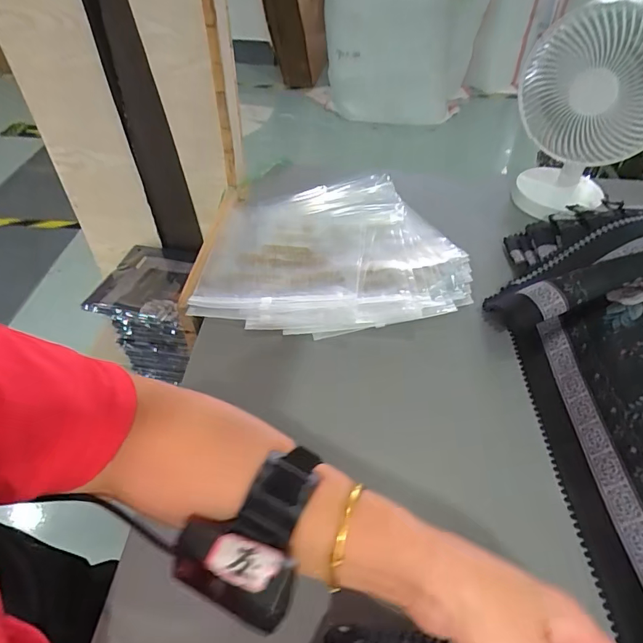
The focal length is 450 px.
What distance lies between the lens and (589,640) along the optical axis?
24.3 cm

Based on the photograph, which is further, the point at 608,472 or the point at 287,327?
the point at 287,327

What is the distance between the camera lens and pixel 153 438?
28.0cm

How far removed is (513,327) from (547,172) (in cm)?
34.1

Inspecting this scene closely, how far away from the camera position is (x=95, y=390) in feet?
0.851

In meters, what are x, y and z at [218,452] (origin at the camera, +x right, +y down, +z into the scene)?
(-0.064, 0.081, 0.278)

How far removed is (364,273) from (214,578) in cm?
38.3

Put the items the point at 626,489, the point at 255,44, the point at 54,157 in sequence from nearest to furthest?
the point at 626,489, the point at 54,157, the point at 255,44

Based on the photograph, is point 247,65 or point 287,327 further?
point 247,65

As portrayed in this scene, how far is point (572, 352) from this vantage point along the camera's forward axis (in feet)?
1.514

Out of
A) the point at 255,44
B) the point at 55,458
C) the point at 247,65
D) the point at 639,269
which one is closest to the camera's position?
the point at 55,458

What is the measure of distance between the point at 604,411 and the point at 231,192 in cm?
58.6

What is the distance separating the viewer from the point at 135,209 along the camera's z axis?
2.556 ft

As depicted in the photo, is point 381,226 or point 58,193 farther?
point 58,193

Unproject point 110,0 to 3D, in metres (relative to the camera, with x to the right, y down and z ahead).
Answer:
(-0.246, -0.374, 0.523)

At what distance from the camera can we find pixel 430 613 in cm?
25.1

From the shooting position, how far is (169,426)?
0.944ft

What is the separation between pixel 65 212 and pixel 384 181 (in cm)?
206.5

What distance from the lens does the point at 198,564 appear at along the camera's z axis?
9.67 inches

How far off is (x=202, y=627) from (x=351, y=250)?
1.396 feet

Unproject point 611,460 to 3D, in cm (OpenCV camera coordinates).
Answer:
(24.8, 11.8, 38.3)

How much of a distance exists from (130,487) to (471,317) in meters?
0.394

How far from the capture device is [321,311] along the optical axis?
1.661ft
